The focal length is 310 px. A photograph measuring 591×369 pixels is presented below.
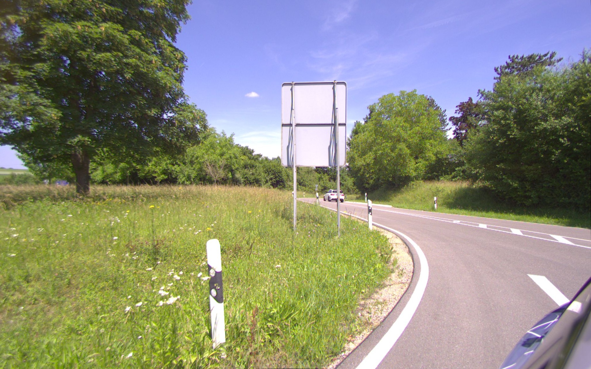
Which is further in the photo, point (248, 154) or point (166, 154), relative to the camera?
point (248, 154)

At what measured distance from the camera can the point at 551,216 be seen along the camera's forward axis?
17.0 m

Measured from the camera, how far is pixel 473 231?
32.9 ft

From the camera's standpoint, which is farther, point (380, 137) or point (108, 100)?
point (380, 137)

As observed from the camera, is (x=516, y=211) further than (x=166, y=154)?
Yes

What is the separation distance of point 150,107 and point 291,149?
6848mm

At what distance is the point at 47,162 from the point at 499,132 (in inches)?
968

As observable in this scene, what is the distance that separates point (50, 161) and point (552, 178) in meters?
26.1

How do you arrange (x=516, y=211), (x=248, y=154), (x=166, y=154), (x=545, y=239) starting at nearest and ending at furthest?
(x=545, y=239), (x=166, y=154), (x=516, y=211), (x=248, y=154)

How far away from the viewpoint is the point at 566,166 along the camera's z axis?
55.2 feet

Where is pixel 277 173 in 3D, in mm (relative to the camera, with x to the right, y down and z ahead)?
(-2855, -1442, 60565)

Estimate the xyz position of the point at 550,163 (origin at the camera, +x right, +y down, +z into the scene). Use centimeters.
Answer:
(1507, -97, 1778)

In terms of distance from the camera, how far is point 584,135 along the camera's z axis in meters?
15.9

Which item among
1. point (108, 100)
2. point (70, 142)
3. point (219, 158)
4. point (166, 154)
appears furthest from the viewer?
point (219, 158)

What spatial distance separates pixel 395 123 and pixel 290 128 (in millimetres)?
26051

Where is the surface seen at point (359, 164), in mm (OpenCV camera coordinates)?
(9629, -2299, 43135)

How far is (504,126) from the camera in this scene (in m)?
19.1

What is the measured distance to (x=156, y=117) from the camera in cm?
1490

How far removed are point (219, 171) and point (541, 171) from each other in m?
34.4

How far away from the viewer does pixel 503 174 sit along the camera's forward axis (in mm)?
20963

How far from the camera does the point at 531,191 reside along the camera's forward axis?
60.6 ft

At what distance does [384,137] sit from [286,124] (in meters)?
29.0

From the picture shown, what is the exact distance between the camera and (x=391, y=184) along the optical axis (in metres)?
37.5
